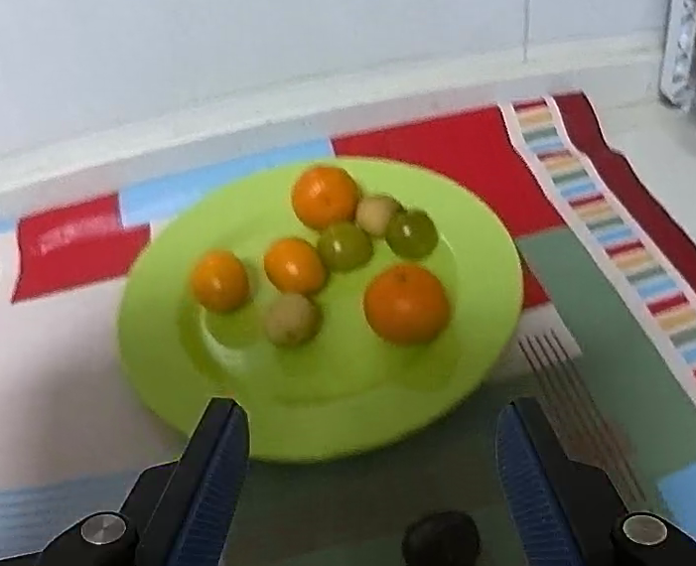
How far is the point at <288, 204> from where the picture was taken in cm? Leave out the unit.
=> 38.4
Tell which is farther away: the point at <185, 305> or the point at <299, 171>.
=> point at <299, 171>
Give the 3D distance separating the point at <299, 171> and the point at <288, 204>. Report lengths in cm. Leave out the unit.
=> 2.8
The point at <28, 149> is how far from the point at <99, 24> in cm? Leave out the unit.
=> 11.1
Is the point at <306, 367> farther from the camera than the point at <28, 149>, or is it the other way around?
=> point at <28, 149>
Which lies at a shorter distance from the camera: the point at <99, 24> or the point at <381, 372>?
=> point at <381, 372>
